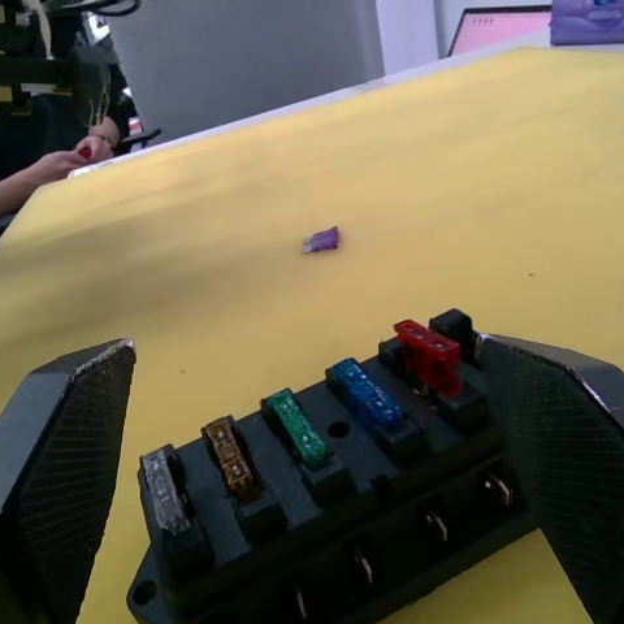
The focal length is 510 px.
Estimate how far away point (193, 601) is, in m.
0.10
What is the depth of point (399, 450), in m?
0.10
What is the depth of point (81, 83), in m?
0.23
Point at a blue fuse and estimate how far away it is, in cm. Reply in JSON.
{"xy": [367, 399], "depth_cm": 11.5}
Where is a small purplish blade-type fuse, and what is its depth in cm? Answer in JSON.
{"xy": [170, 514], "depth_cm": 9.7}
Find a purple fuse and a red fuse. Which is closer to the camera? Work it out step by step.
Purple fuse: pixel (323, 241), depth: about 23.8 cm
Red fuse: pixel (433, 356), depth: about 11.5 cm
Compare the depths: 11.5 < 23.8
Answer: red fuse
